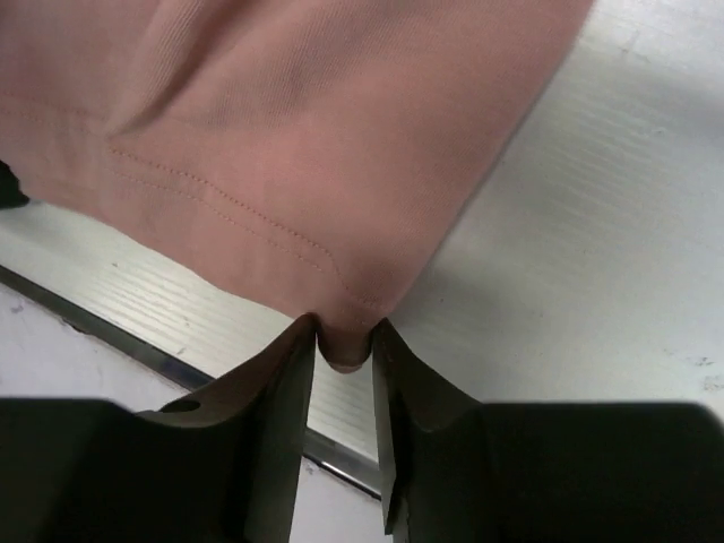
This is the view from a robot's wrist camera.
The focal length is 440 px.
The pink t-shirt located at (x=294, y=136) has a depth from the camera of 12.4cm.
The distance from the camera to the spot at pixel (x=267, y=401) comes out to 7.9cm.
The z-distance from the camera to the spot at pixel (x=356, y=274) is 13.6cm.
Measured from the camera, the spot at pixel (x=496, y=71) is 10.0cm away.
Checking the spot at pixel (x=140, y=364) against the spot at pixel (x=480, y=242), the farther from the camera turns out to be the spot at pixel (x=140, y=364).
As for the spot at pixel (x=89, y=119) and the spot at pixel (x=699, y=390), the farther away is the spot at pixel (x=89, y=119).
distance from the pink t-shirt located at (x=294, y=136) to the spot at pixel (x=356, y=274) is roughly 4.4cm
